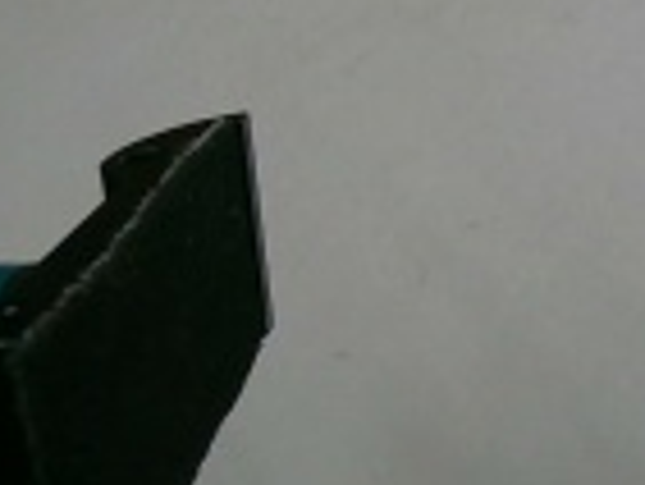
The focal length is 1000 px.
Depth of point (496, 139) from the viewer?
20.3 cm
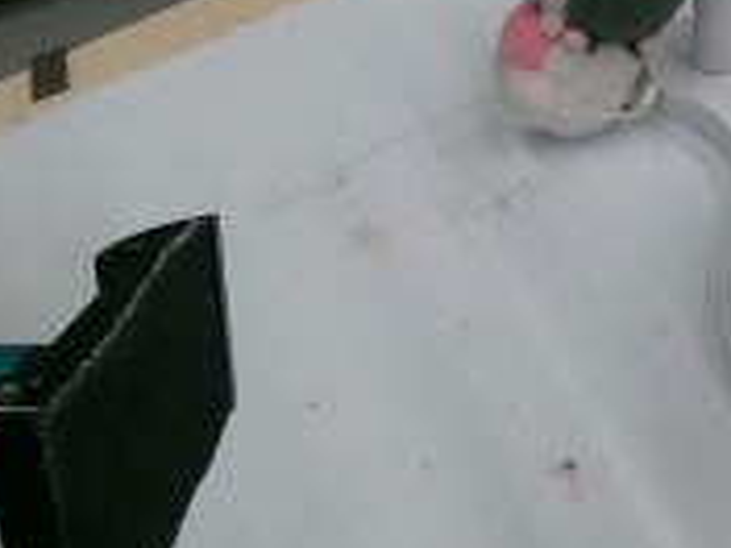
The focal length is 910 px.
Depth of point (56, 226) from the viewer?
40.4 cm
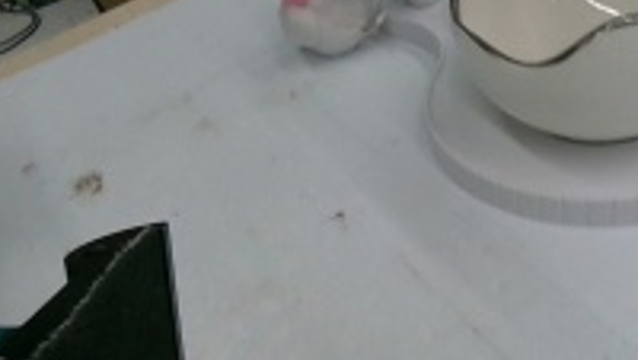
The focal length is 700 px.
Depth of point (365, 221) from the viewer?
32.1 cm
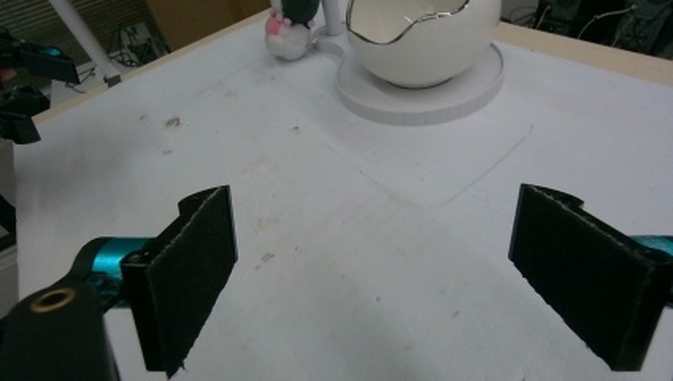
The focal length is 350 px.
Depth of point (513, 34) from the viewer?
41.2 cm
